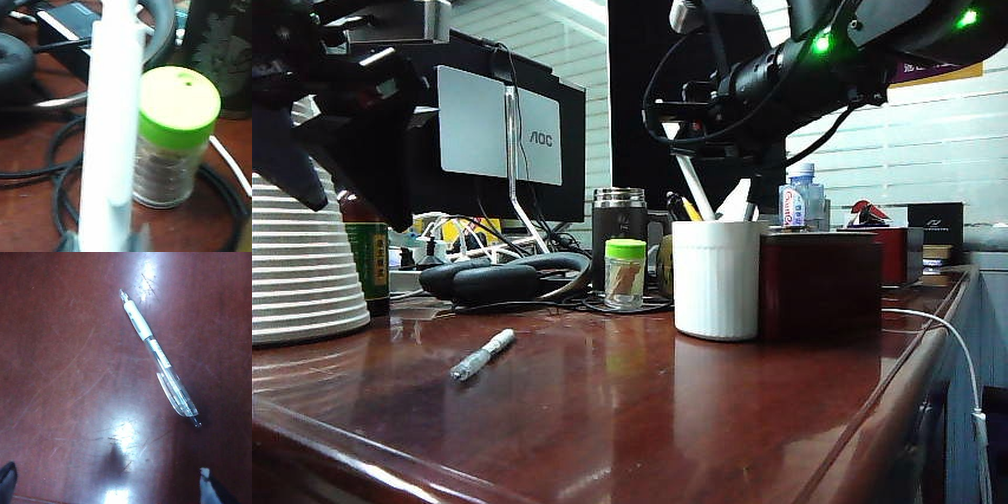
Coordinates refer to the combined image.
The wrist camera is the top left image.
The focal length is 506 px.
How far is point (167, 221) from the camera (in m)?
0.316
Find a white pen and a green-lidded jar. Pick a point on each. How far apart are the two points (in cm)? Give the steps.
White pen: at (111, 122), depth ~ 9.8 cm
Green-lidded jar: at (172, 137), depth ~ 27.7 cm
Difference in the image plane ~ 4.0 cm
Depth difference = 27.7 - 9.8 = 17.9 cm
Distance = sqrt(difference in the image plane**2 + depth difference**2) = sqrt(4.0**2 + 17.9**2) = 18.3 cm
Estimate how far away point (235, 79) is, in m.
0.383
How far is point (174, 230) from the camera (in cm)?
31.2
